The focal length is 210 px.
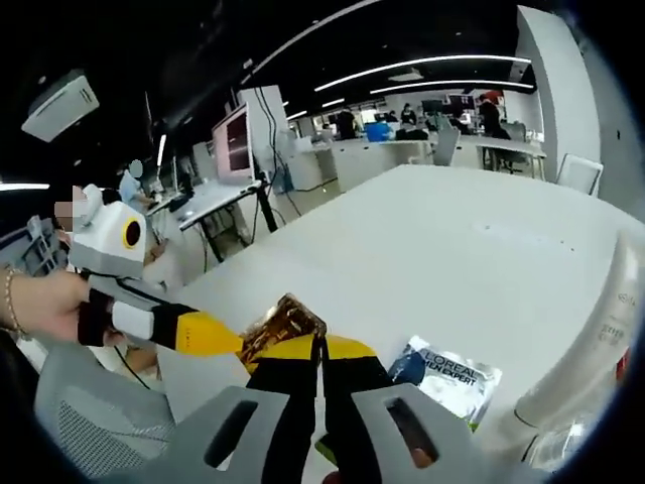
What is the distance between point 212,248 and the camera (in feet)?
5.098

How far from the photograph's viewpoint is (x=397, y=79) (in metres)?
3.812

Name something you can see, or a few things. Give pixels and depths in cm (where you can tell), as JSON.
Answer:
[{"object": "white tube", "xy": [595, 347]}, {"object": "table", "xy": [433, 242], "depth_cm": 36.2}]

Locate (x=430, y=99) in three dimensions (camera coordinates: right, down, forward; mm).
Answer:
(2627, -3391, 3690)

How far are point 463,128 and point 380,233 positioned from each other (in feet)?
12.335

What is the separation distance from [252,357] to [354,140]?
3.815 meters

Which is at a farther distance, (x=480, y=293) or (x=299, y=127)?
(x=299, y=127)

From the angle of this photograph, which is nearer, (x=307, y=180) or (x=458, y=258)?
(x=458, y=258)

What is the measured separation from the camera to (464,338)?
18.5 centimetres

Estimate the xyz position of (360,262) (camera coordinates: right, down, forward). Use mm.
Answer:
(71, 35, 369)

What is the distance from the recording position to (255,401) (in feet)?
0.166

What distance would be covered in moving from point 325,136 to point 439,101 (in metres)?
2.875

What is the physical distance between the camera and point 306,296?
1.060 ft

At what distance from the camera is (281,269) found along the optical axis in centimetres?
40.8

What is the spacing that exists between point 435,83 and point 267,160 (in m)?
4.419

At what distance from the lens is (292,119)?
15.546 ft

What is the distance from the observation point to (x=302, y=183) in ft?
12.019

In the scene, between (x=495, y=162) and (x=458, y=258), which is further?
(x=495, y=162)
